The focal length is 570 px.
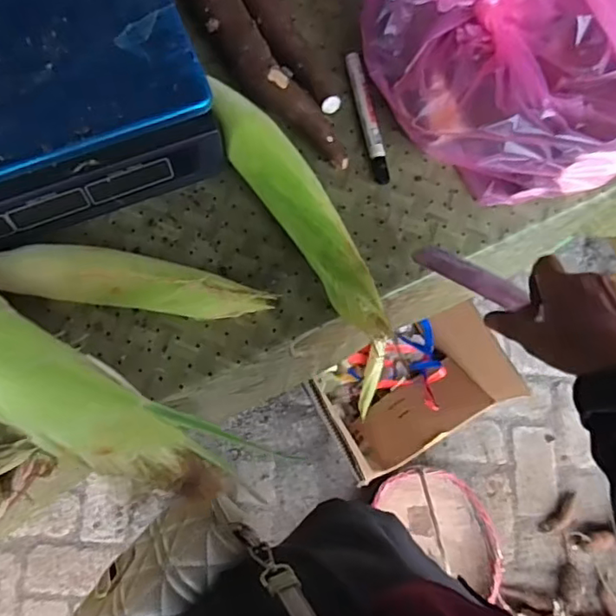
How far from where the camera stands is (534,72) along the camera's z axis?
540mm

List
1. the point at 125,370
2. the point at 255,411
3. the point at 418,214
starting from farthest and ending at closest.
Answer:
the point at 255,411
the point at 418,214
the point at 125,370

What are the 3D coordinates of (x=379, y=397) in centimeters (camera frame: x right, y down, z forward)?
(15.2, 19.0, 122.5)

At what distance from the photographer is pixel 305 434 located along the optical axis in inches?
51.15

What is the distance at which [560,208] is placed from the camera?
0.614 metres

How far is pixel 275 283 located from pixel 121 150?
184 millimetres

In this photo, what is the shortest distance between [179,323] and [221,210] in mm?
122

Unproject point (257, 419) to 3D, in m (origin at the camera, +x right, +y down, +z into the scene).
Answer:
(-0.114, 0.253, 1.291)

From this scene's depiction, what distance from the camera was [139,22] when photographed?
50.2 cm

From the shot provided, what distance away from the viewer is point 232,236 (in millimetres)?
571

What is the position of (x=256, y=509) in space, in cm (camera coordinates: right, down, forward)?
(-11.2, 44.0, 123.9)

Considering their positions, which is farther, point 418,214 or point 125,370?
point 418,214

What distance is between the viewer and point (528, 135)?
0.520 metres

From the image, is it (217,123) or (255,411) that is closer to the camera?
(217,123)

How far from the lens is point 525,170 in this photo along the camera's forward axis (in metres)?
0.567

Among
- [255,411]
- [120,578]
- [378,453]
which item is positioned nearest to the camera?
[120,578]

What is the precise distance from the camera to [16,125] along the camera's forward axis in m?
0.470

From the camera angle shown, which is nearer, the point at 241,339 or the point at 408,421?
the point at 241,339

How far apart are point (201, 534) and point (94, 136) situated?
13.17 inches

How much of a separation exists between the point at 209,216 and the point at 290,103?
0.444 feet

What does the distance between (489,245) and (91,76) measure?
0.407 m

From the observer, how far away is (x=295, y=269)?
1.864 ft

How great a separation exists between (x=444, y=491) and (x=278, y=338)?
2.781ft
